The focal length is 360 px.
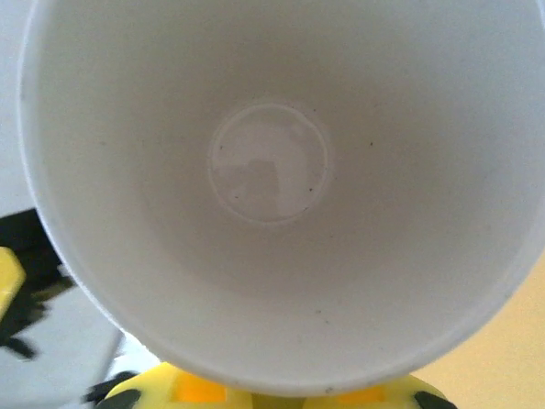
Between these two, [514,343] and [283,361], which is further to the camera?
[514,343]

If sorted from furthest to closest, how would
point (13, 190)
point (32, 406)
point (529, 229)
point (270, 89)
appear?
point (32, 406)
point (13, 190)
point (270, 89)
point (529, 229)

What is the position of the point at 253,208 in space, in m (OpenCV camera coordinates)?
(-0.007, 0.002, 0.141)

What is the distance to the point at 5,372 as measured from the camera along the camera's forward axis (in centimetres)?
65.7

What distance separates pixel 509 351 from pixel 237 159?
27.8 cm

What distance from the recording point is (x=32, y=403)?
702 millimetres

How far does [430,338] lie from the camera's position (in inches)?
2.05

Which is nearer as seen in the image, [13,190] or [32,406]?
[13,190]

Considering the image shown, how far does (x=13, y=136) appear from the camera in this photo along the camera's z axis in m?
0.57

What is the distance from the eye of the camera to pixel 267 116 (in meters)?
0.14

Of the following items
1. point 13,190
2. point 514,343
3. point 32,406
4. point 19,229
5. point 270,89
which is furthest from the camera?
point 32,406

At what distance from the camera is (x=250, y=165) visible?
0.14 meters

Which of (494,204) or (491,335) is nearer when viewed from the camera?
(494,204)

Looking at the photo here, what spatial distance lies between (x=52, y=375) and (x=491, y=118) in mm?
878

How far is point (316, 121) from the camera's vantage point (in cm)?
13.1

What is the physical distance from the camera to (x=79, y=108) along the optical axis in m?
0.06

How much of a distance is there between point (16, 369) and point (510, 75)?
2.829ft

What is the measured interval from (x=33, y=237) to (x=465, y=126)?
256 millimetres

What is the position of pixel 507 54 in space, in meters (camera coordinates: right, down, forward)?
(0.038, -0.024, 0.058)

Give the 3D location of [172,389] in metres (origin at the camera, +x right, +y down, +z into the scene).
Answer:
(-0.018, 0.033, 0.063)

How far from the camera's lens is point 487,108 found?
0.209 ft

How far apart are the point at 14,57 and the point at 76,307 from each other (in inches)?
17.67

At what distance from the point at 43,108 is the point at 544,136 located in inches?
2.97
